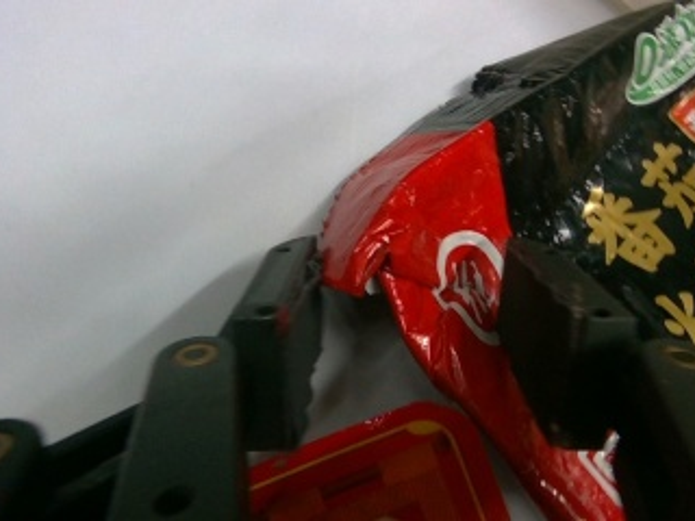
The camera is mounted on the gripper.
Along the viewing direction, how far away is the spot at pixel (253, 55), in m? 0.133
i need the depth for the spot at pixel (413, 467)
[m] 0.080
What's the camera's distance to the spot at pixel (570, 378), in m? 0.067
Taking the spot at pixel (498, 263) as the reference, how far behind it is the spot at pixel (365, 107) in depth, in m? 0.029
quick check: the spot at pixel (376, 491) or the spot at pixel (122, 287) closer to cam? spot at pixel (376, 491)
how far the spot at pixel (365, 107) from the spot at pixel (253, 55)
[m] 0.035
Checking: how far is the spot at pixel (413, 467) from the spot at pixel (498, 263), in m? 0.049
